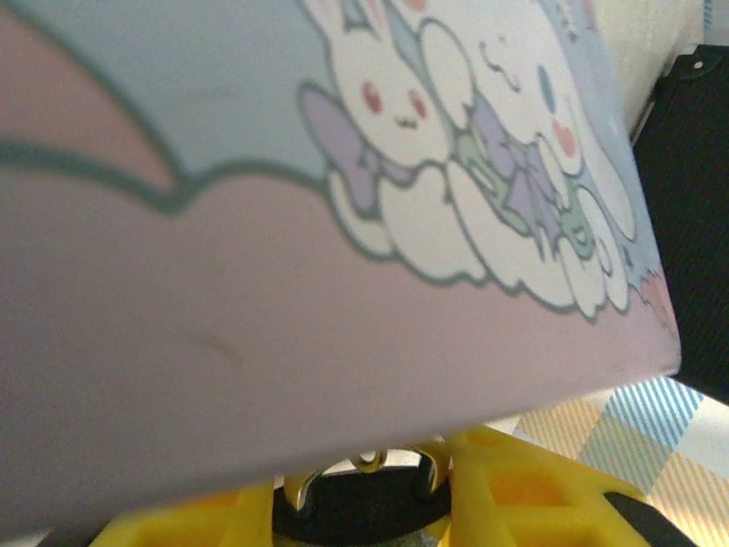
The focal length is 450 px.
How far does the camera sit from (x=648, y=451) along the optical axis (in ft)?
1.882

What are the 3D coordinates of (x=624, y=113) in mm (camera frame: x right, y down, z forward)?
(254, -154, 422)

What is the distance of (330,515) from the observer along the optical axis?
0.076 m

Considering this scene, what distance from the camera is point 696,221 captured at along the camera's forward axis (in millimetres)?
406

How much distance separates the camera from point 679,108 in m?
0.423

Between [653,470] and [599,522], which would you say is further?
[653,470]

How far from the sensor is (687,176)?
414mm

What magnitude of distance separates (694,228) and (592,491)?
0.445m

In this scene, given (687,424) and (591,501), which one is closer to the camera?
(591,501)

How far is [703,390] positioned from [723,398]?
15 millimetres

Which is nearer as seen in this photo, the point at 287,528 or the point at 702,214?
the point at 287,528

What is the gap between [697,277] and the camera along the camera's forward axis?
0.401m

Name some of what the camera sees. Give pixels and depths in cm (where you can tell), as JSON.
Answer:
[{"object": "tin", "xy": [341, 227]}, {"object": "padlock", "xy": [365, 506], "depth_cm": 7.7}]

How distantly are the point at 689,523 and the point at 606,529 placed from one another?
0.665m

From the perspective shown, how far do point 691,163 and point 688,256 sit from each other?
88 mm

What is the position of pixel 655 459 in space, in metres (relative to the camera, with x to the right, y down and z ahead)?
(0.382, 0.237, 0.568)

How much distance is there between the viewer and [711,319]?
0.391 metres

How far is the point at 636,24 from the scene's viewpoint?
1.175 ft
